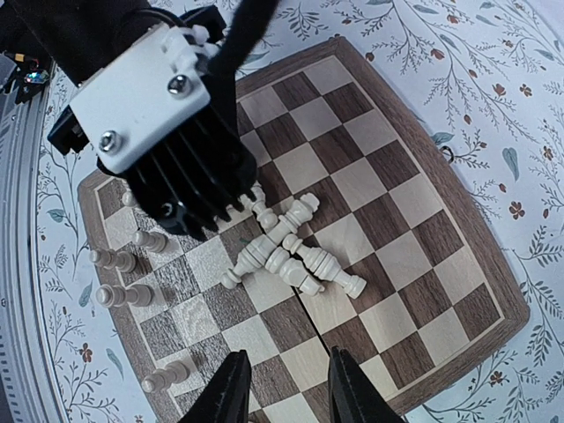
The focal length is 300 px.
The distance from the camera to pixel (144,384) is 0.148 m.
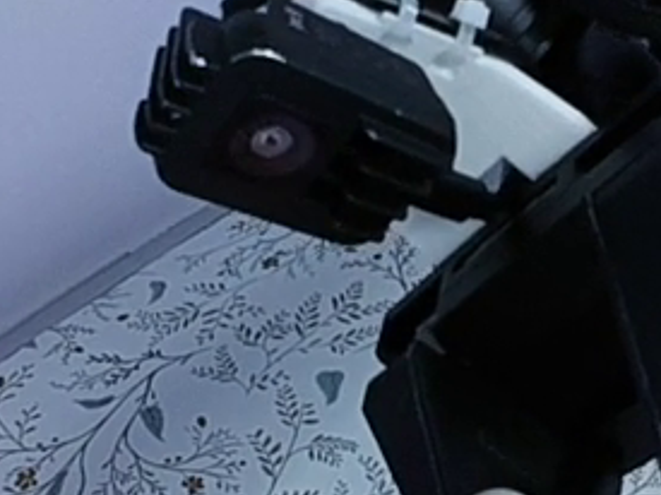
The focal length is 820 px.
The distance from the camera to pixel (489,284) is 0.165 m.
